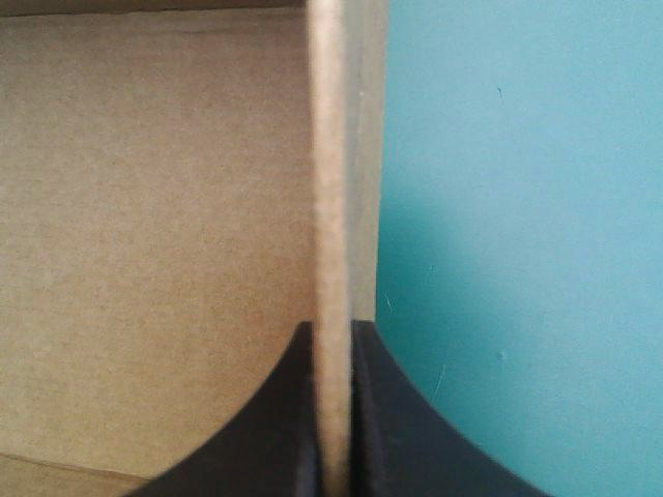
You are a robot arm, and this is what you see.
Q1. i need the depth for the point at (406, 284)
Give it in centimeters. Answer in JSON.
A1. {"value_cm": 33.9}

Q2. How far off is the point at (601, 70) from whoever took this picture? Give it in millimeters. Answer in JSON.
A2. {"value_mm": 326}

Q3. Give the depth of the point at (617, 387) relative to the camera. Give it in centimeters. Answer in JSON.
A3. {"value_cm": 30.0}

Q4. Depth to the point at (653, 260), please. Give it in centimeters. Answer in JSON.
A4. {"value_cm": 30.4}

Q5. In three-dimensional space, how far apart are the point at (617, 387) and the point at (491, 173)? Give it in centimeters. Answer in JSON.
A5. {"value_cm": 14.6}

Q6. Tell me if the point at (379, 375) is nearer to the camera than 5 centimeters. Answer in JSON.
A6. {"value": false}

